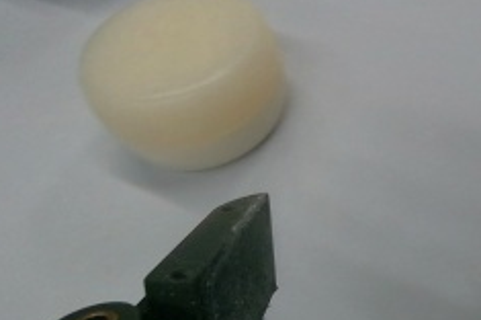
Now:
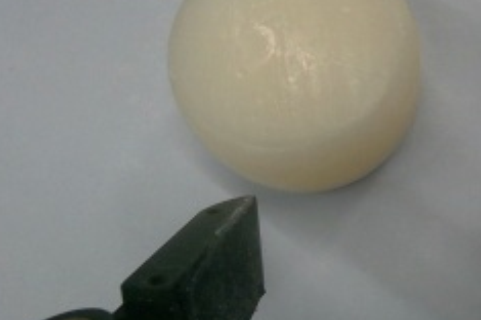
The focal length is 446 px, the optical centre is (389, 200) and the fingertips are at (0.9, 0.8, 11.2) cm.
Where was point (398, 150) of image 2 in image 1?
[276, 137]
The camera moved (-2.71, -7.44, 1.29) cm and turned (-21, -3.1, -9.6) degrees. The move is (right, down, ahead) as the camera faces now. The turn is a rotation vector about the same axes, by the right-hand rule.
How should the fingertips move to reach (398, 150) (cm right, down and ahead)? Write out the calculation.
Same point in image 1: (276, 137)
Lens distortion: small
Without the rotation = (276, 137) rotated by (21, 3.1, 9.6) degrees = (316, -64)
Parallax in y = -64 − 150 = -214 px
Pixels from centre = -64 − 200 = -264 px
Depth = (focal length × move down − pixels from centre × move ahead) / parallax = (446 × (-7.44) − (-264) × 1.29) / (-214) = (-3318.24 − (-340.56)) / (-214) = -2977.68 / (-214) = 13.9 cm
Right of the camera = (x − centre x) × depth / focal length = (398 − 389) × 13.9 / 446 = 0.3 cm
Down from the camera = (y − centre y) × depth / focal length = (150 − 200) × 13.9 / 446 = -1.6 cm
Offset = (right, down, depth) − fingertips = (0.3, -1.6, 13.9) − (0.9, 0.8, 11.2) = (-0.6, -2.4, 2.7) cm
Would the fingertips close on that exact spot? no
